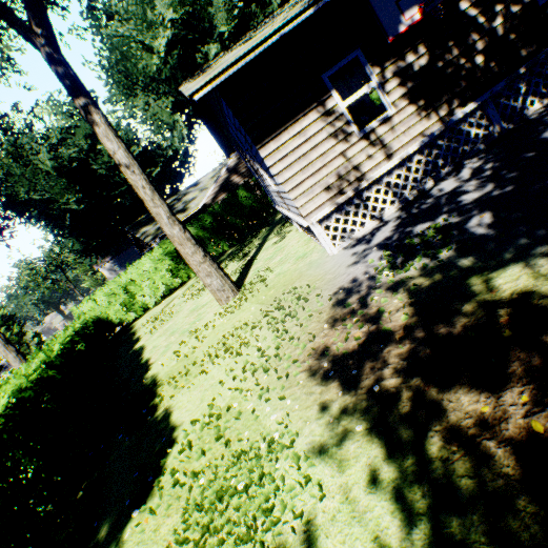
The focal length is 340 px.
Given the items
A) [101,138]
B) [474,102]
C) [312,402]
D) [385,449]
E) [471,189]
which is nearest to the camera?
[385,449]

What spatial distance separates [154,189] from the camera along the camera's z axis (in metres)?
10.1

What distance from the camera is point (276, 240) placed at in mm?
14987

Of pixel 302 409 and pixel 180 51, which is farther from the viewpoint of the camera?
pixel 180 51

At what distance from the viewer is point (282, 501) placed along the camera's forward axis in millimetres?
3270

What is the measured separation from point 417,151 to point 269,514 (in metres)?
7.82

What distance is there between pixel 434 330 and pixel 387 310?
980 mm

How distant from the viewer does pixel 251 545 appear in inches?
121

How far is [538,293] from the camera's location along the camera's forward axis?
3.36 metres

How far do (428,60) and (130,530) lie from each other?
1010 centimetres

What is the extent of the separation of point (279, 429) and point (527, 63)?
9.47 metres

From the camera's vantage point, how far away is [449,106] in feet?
25.1

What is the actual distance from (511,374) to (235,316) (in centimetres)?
713

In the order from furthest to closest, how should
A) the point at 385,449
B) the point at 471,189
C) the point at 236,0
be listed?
the point at 236,0 → the point at 471,189 → the point at 385,449

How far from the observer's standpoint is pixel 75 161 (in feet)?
144

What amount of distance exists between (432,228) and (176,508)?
5.71 m

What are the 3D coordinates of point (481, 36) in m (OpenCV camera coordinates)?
(4.71, -5.41, 7.32)

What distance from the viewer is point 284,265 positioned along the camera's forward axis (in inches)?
412

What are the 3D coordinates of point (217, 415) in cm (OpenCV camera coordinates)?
(-86, 215, 524)

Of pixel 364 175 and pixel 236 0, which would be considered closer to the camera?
pixel 364 175

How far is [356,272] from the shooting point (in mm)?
6598

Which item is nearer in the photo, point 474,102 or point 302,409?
point 302,409

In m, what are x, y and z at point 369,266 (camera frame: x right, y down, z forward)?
(1.84, -0.15, 6.44)
